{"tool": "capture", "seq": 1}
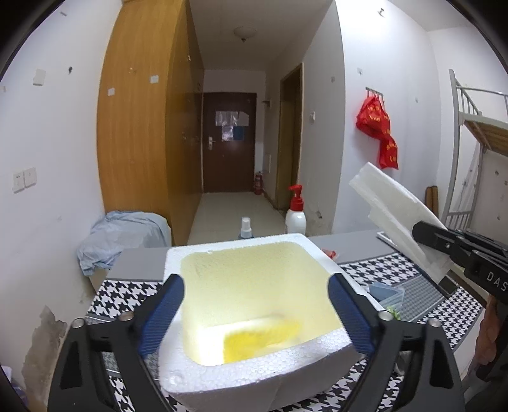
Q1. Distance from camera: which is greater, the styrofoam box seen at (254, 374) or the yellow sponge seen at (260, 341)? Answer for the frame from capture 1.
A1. It's the yellow sponge.

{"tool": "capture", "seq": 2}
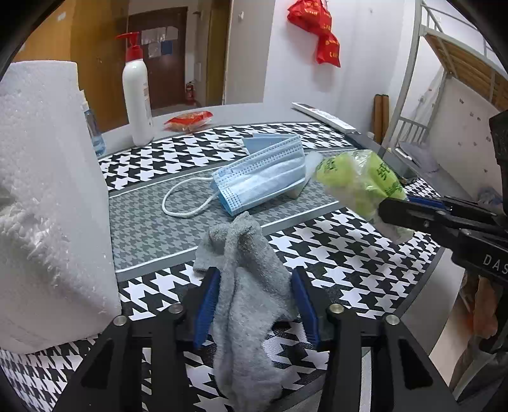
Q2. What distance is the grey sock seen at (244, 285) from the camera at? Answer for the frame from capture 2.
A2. Approximately 4.2 inches.

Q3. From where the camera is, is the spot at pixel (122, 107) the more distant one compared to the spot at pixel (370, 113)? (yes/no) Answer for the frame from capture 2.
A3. Yes.

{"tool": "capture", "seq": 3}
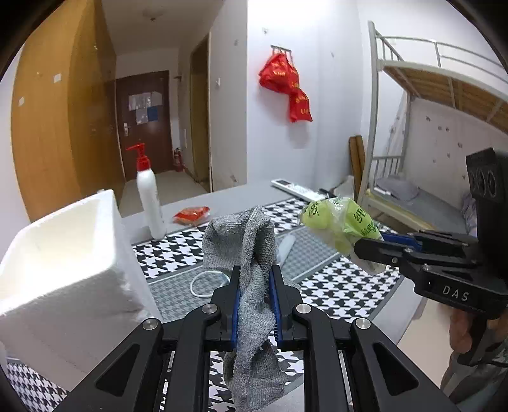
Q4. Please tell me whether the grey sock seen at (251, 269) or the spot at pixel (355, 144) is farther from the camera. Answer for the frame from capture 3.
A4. The more distant is the spot at pixel (355, 144).

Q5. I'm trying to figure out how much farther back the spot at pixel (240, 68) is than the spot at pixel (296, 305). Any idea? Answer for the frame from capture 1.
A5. Something like 105.3 inches.

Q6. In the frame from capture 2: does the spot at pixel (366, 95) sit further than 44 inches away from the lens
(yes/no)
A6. Yes.

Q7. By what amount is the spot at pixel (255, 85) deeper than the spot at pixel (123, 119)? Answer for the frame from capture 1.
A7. Close to 85.5 inches.

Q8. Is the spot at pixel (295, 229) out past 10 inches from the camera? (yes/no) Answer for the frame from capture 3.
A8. Yes.

